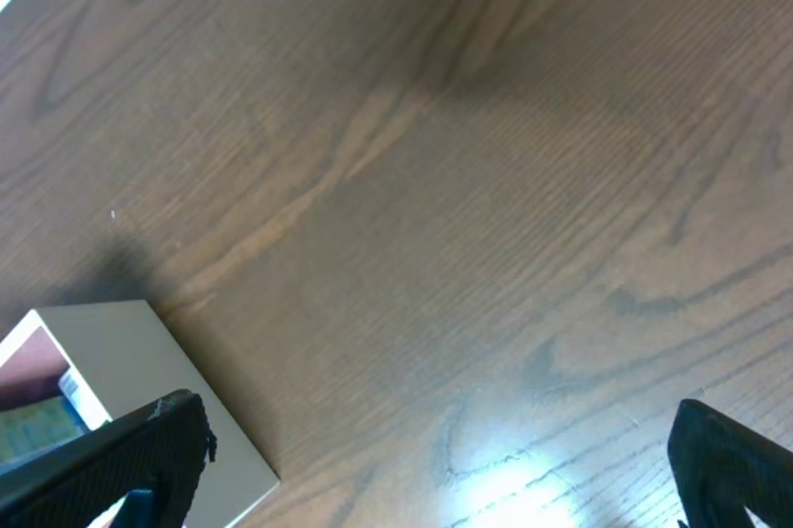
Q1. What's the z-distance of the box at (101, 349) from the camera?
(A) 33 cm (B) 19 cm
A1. A

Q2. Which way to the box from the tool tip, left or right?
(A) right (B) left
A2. B

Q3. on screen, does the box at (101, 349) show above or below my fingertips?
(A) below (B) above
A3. B

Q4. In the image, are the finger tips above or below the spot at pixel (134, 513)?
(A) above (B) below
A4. A

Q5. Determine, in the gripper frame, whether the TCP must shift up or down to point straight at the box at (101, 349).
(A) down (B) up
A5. A

